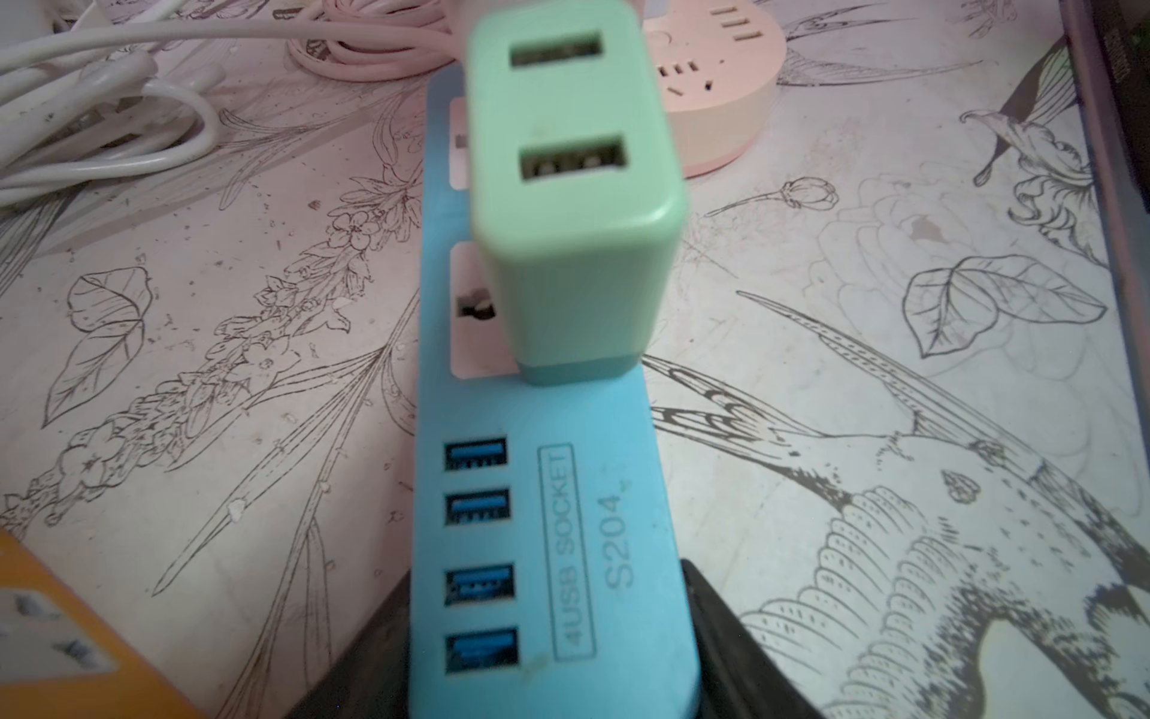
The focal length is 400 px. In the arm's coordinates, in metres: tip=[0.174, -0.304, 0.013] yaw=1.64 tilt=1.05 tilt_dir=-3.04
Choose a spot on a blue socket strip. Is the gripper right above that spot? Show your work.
Blue socket strip: at (540, 498)
Where the gripper would land: (557, 579)
Offset right in the image ≈ -0.001 m
Offset up in the image ≈ 0.008 m
Image right, in the arm's axes = (cos(yaw), sin(yaw)) = (cos(1.64), sin(1.64)) = (-0.069, 0.998)
Image up, in the arm's axes = (-sin(yaw), cos(yaw)) = (-0.998, -0.069)
Move = offset right * image right + offset up * image up = -0.001 * (-0.069, 0.998) + 0.008 * (-0.998, -0.069) = (-0.008, -0.002) m
Goal = tip + move = (0.174, -0.304) + (-0.008, -0.002) = (0.166, -0.306) m
Length of the move = sqrt((-0.008)^2 + (-0.002)^2) = 0.008 m
Lined up (within 0.02 m)? 0.008 < 0.02, so yes
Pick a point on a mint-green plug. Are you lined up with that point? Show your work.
Mint-green plug: at (572, 205)
Where the gripper would land: (557, 579)
Offset right in the image ≈ 0.005 m
Offset up in the image ≈ 0.029 m
Image right, in the arm's axes = (cos(yaw), sin(yaw)) = (cos(1.64), sin(1.64)) = (-0.069, 0.998)
Image up, in the arm's axes = (-sin(yaw), cos(yaw)) = (-0.998, -0.069)
Move = offset right * image right + offset up * image up = 0.005 * (-0.069, 0.998) + 0.029 * (-0.998, -0.069) = (-0.029, 0.003) m
Goal = tip + move = (0.174, -0.304) + (-0.029, 0.003) = (0.145, -0.301) m
Length of the move = sqrt((-0.029)^2 + 0.003^2) = 0.029 m
Lined up (within 0.02 m)? 0.029 >= 0.02, so no
